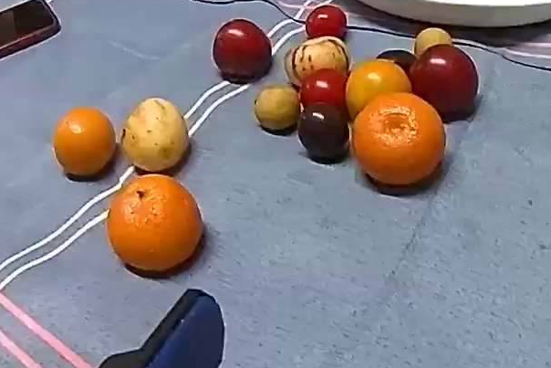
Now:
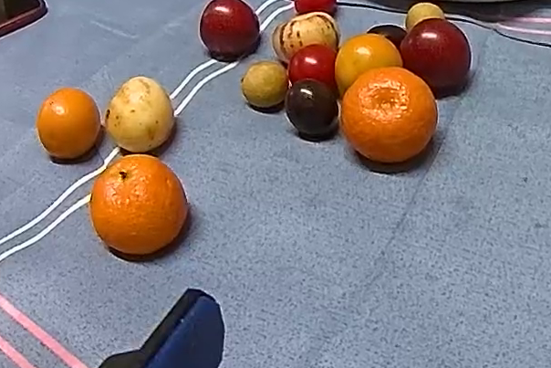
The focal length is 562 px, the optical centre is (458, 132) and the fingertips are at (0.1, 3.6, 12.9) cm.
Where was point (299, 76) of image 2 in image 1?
[311, 99]
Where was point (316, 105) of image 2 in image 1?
[327, 128]
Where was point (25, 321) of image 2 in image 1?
[45, 334]
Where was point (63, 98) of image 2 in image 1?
[79, 116]
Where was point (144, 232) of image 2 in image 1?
[161, 249]
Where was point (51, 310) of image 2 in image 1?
[70, 324]
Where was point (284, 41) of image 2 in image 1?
[295, 64]
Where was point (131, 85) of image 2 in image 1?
[147, 105]
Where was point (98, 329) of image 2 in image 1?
[117, 342]
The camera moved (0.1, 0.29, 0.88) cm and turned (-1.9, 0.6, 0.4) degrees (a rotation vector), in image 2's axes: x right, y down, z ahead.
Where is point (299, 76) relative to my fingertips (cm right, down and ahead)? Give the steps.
Same point in image 1: (311, 99)
Lens distortion: small
With the camera's turn undone = (311, 99) rotated by (1.9, -0.6, -0.4) degrees = (304, 81)
Disparity in x = 304 − 299 = 5 px, too small to triangulate
Depth ≈ 29.7 cm
Right of the camera ≈ -8.7 cm
Down from the camera ≈ -3.1 cm
Offset = (right, down, depth) − fingertips = (-8.7, -3.1, 29.7) − (0.1, 3.6, 12.9) = (-8.8, -6.7, 16.8) cm
Between the fingers? no
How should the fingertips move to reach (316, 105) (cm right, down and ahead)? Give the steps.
Same point in image 1: (327, 128)
Lens distortion: small
With the camera's turn undone = (327, 128) rotated by (1.9, -0.6, -0.4) degrees = (321, 110)
Disparity in x = 321 − 316 = 5 px, too small to triangulate
Depth ≈ 26.9 cm
Right of the camera ≈ -7.0 cm
Down from the camera ≈ -1.3 cm
Offset = (right, down, depth) − fingertips = (-7.0, -1.3, 26.9) − (0.1, 3.6, 12.9) = (-7.1, -4.9, 14.0) cm
Between the fingers? no
